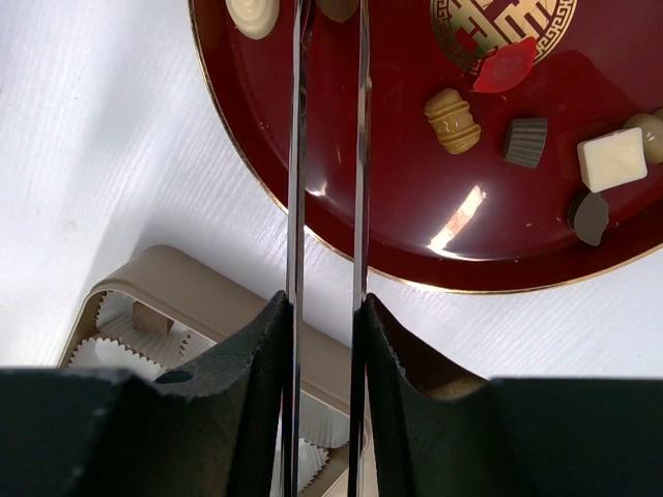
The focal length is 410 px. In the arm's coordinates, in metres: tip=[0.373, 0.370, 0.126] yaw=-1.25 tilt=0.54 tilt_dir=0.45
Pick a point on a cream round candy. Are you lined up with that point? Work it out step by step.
Cream round candy: pixel (254, 16)
Where the gripper would land: (341, 227)
Error right in the image ≈ -0.044 m
Error up in the image ≈ 0.108 m
Image right, in the arm's axes = (cos(yaw), sin(yaw)) = (cos(-1.25), sin(-1.25)) = (0.315, -0.949)
Image up, in the arm's axes = (-sin(yaw), cos(yaw)) = (0.949, 0.315)
Move = error right · image right + error up · image up = -0.044 · (0.315, -0.949) + 0.108 · (0.949, 0.315) = (0.089, 0.076) m
Target = tip + move = (0.373, 0.370) + (0.089, 0.076) = (0.462, 0.446) m
Distance to move = √(0.089² + 0.076²) = 0.117 m
Lined up (within 0.02 m)? 0.117 ≥ 0.02, so no
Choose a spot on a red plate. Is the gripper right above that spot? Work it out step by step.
Red plate: pixel (470, 222)
Where the gripper would land: (341, 227)
Error right in the image ≈ 0.075 m
Error up in the image ≈ 0.003 m
Image right, in the arm's axes = (cos(yaw), sin(yaw)) = (cos(-1.25), sin(-1.25)) = (0.315, -0.949)
Image up, in the arm's axes = (-sin(yaw), cos(yaw)) = (0.949, 0.315)
Move = error right · image right + error up · image up = 0.075 · (0.315, -0.949) + 0.003 · (0.949, 0.315) = (0.026, -0.070) m
Target = tip + move = (0.373, 0.370) + (0.026, -0.070) = (0.399, 0.300) m
Distance to move = √(0.026² + (-0.070)²) = 0.075 m
Lined up (within 0.02 m)? 0.075 ≥ 0.02, so no
